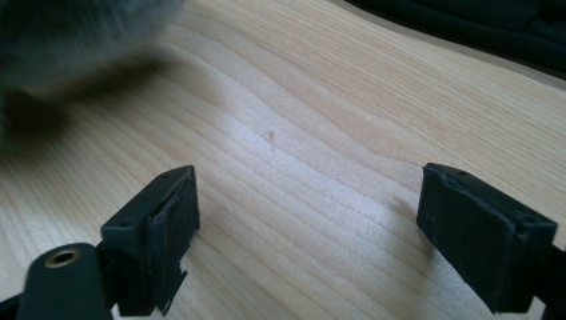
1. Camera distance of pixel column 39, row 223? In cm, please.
about 10.3 centimetres
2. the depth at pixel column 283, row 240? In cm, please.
about 10.0 centimetres
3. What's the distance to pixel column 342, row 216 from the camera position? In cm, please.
about 10.4 centimetres
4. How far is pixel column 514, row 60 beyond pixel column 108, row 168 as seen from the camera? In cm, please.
about 2.8 centimetres
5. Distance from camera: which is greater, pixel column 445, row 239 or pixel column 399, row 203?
pixel column 399, row 203
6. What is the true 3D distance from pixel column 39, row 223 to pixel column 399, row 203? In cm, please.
about 13.1 centimetres
